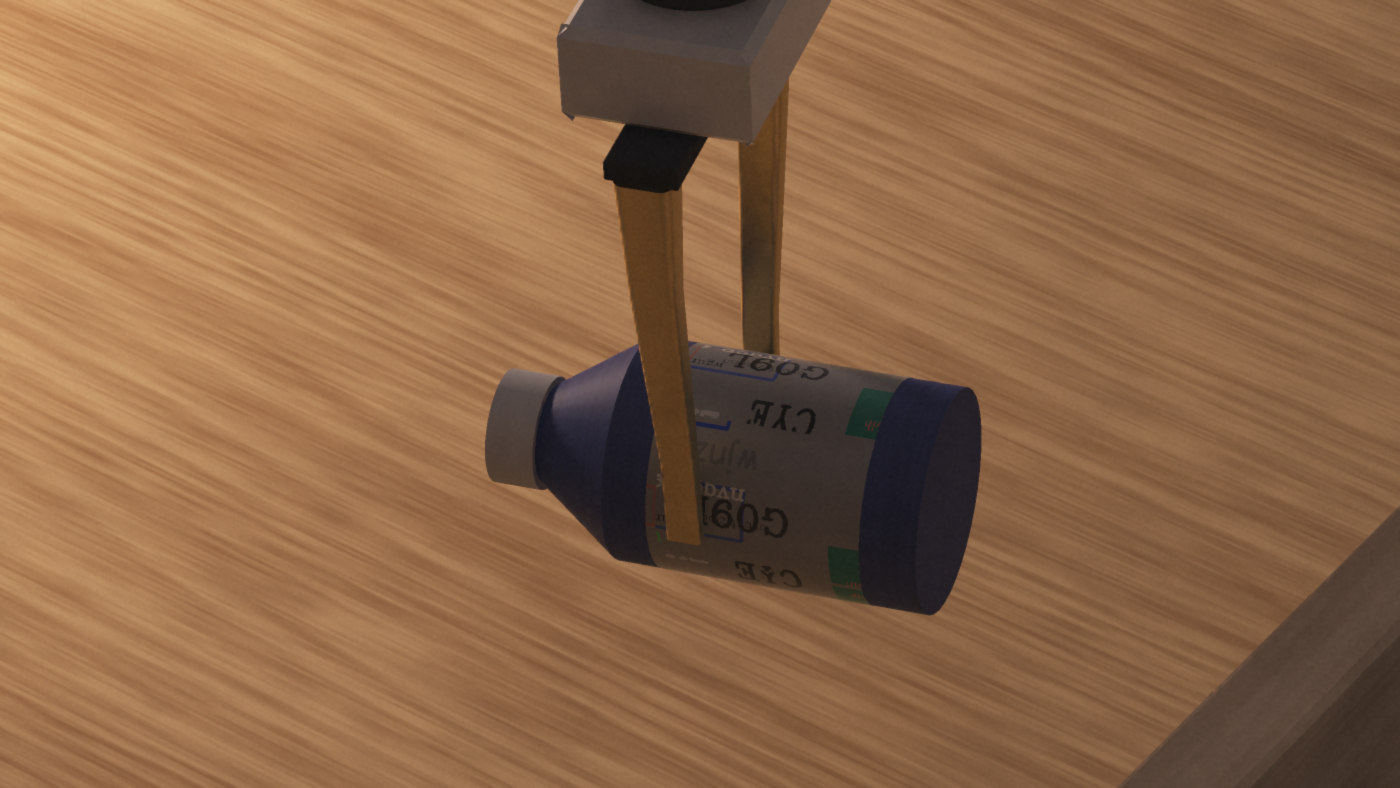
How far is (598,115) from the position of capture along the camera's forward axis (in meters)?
1.449

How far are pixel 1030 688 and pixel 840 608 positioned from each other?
0.074m

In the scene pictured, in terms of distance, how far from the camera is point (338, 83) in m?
2.270

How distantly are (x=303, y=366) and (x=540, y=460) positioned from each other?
586 mm

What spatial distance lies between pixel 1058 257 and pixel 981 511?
15.5 centimetres

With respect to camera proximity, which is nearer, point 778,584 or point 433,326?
point 778,584

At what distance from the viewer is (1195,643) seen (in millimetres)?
2021

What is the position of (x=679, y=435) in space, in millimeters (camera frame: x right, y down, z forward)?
(-5, 10, 1498)

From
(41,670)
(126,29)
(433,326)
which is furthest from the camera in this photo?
(126,29)

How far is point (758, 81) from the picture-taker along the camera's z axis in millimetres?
1434

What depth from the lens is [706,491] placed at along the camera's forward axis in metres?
1.521

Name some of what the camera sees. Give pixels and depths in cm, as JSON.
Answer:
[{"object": "bottle", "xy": [770, 471], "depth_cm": 151.6}]

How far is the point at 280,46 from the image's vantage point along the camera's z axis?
7.507 feet

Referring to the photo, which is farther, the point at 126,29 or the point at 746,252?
the point at 126,29

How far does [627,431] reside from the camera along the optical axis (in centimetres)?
152.7

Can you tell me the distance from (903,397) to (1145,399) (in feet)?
2.026

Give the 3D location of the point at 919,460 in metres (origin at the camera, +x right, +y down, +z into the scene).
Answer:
(0.055, 0.017, 1.507)

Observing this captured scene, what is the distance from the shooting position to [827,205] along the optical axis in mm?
2217
